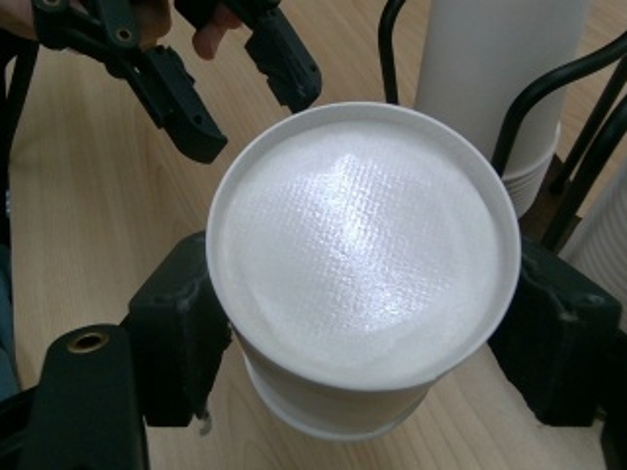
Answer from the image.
Question: Out of the point at (369, 196) and the point at (475, 412), which is closer in?
Answer: It's the point at (369, 196).

Question: Distance of the point at (130, 34) relative to the point at (369, 196)? Measure in mm. Roughly is fine.
Answer: My estimate is 127 mm.

Question: Checking: how far is the point at (520, 77) from my camera right now? Measure in mm. Roughly is fine.
Answer: It's roughly 159 mm from the lens.

Question: Can you tell how far the point at (130, 34) is from the camera? Measure in mm. Roughly is fine.
Answer: The camera is 157 mm from the point at (130, 34).

Question: How far off is the point at (363, 147) from the point at (16, 247)? Measure in mm. Roughly is fine.
Answer: roughly 335 mm

Question: Depth estimate for the point at (363, 147), please. Measure in mm. Roughly is fine.
Answer: Roughly 87 mm from the viewpoint.

Question: Depth estimate for the point at (16, 247), please. Measure in mm. Roughly is fine.
Answer: Close to 324 mm.

